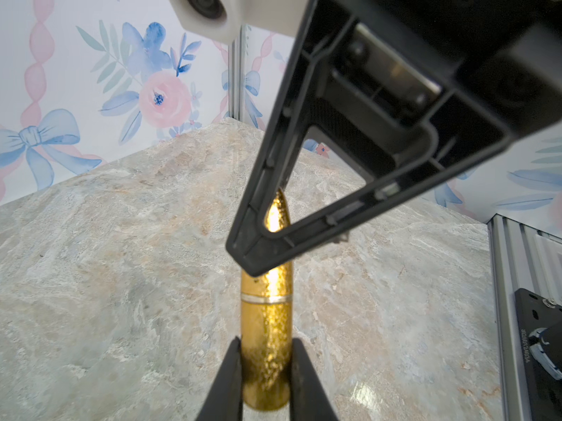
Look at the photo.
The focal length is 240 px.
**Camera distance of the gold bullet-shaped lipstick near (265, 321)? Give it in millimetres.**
80 mm.

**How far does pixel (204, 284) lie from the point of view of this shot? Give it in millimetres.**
317 mm.

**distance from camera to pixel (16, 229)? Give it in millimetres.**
330 mm.

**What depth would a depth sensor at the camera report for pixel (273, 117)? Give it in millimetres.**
76 mm.

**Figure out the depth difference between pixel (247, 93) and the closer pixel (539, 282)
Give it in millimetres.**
314 mm.

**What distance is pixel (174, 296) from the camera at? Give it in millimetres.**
298 mm.

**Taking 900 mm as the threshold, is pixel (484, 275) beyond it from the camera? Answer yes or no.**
No.

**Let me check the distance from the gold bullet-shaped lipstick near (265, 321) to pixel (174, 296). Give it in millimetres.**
265 mm.

